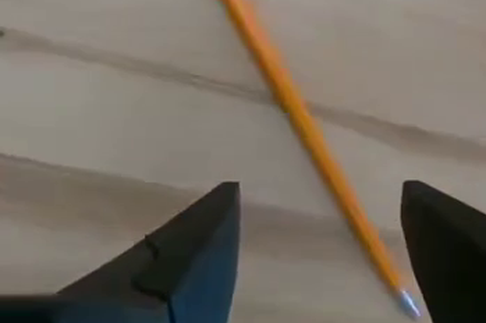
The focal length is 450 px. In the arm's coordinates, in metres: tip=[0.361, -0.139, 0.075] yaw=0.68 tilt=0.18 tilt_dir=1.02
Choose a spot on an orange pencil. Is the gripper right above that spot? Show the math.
Orange pencil: at (293, 109)
Spot straight below the gripper: (274, 116)
Offset right in the picture ≈ 0.008 m
Offset up in the picture ≈ 0.003 m
Picture right, in the arm's axes = (cos(yaw), sin(yaw)) = (cos(0.68), sin(0.68)) = (0.778, 0.629)
Picture up, in the arm's axes = (-sin(yaw), cos(yaw)) = (-0.629, 0.778)
Move = offset right * picture right + offset up * picture up = 0.008 * (0.778, 0.629) + 0.003 * (-0.629, 0.778) = (0.004, 0.007) m
Target = tip + move = (0.361, -0.139) + (0.004, 0.007) = (0.365, -0.132) m
Distance to move = sqrt(0.004^2 + 0.007^2) = 0.008 m
Lined up (within 0.02 m)? 0.008 < 0.02, so yes
